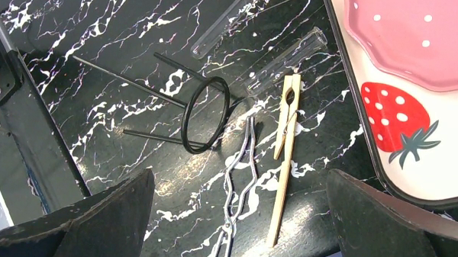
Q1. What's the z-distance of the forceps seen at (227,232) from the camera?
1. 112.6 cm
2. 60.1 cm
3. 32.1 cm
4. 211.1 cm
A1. 3

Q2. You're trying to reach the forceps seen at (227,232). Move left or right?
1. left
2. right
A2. 1

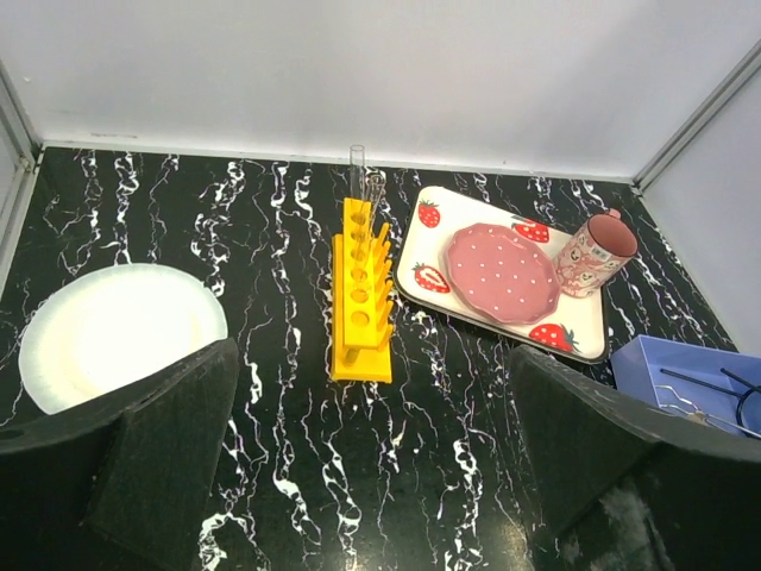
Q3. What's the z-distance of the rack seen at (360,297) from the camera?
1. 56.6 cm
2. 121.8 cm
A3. 1

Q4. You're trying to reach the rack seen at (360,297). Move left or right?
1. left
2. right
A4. 1

